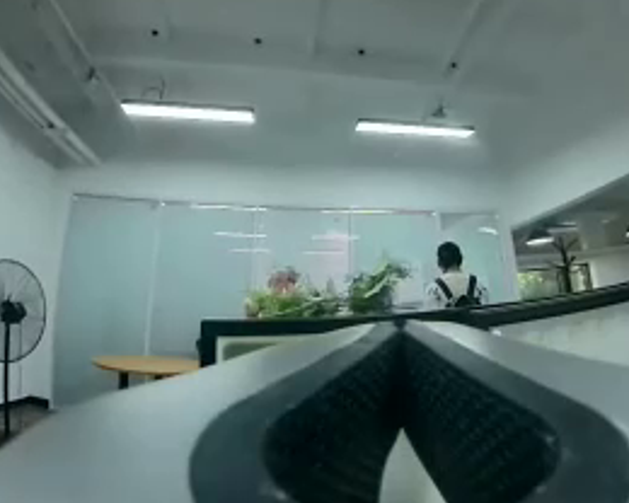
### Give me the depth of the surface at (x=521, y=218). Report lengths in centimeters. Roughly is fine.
476cm

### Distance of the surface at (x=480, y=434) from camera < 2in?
No

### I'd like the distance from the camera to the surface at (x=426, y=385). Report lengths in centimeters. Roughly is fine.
10cm

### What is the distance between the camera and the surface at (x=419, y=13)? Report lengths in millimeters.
2975mm

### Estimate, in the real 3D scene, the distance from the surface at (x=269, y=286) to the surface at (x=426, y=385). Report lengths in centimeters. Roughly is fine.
68cm

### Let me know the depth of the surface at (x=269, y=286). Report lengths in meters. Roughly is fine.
0.77m

